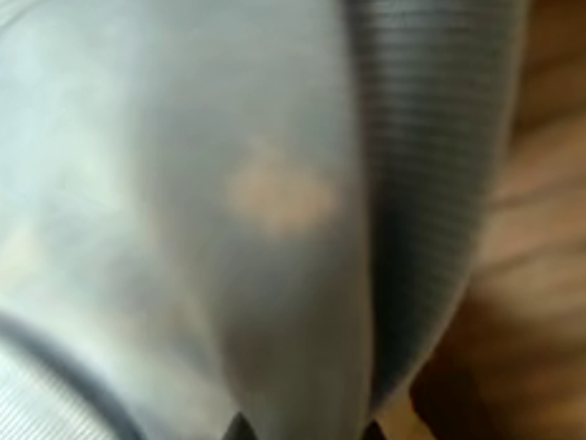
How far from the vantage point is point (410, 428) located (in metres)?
0.121

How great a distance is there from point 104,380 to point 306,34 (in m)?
0.067

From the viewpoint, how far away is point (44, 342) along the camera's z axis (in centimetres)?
12.7

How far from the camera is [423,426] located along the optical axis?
4.81 inches

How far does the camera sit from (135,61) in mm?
97

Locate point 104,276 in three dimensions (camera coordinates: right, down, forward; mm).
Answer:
(-26, 8, 116)

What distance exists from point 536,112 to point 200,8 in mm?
39

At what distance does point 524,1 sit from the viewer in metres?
0.082

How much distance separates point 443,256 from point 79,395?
2.55 inches

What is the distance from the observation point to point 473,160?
0.093 meters

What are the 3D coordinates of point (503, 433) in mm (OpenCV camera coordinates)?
(31, 31, 121)

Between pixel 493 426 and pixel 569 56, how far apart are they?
0.193 ft

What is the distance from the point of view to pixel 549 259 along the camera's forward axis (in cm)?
10.1

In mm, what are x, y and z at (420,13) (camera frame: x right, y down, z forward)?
(14, -22, 85)

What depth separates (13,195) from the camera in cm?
11.2

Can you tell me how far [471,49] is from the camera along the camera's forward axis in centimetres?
8.6
